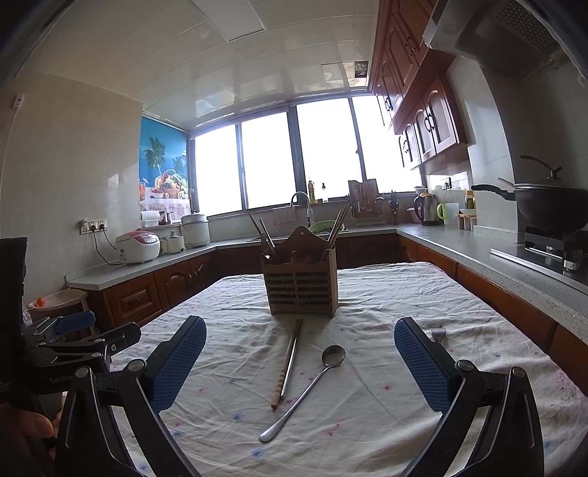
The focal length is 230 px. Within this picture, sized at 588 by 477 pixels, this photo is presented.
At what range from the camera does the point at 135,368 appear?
60 millimetres

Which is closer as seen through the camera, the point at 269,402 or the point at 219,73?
the point at 269,402

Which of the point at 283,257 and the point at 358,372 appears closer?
the point at 358,372

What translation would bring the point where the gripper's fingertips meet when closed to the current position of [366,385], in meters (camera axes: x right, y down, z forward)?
(0.081, 0.125, 0.103)

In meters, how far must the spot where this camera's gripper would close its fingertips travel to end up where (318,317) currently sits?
0.335

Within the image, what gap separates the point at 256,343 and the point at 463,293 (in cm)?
45.5

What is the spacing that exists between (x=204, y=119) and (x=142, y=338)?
272.2 centimetres

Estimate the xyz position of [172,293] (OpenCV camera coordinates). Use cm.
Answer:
(-80.0, 26.1, 125.7)

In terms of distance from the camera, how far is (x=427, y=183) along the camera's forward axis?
1965mm

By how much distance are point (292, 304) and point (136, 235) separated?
4.208 feet

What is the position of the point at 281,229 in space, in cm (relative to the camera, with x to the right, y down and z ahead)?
(-16.8, -22.1, 220.6)

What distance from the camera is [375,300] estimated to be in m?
0.489

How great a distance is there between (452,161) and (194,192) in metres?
2.698

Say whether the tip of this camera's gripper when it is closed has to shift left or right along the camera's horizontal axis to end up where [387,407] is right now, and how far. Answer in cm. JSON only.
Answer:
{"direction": "right", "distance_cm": 9.4}

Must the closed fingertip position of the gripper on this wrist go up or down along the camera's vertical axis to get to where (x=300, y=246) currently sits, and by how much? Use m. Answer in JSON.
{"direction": "up", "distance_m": 0.048}

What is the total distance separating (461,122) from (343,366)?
1207 millimetres

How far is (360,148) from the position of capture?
211.6cm

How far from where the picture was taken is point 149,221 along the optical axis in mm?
1687

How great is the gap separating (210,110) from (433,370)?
9.146 feet

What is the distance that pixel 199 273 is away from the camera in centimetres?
155.2

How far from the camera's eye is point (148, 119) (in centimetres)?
165.5

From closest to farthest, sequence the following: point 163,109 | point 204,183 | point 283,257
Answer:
1. point 283,257
2. point 163,109
3. point 204,183

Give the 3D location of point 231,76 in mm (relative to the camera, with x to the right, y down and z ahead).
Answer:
(-590, -1536, 1471)

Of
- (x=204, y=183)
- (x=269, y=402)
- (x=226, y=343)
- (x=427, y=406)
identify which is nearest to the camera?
(x=427, y=406)

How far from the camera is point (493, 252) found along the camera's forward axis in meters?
0.482

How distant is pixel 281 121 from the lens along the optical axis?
7.368ft

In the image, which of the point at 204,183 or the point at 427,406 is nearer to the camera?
the point at 427,406
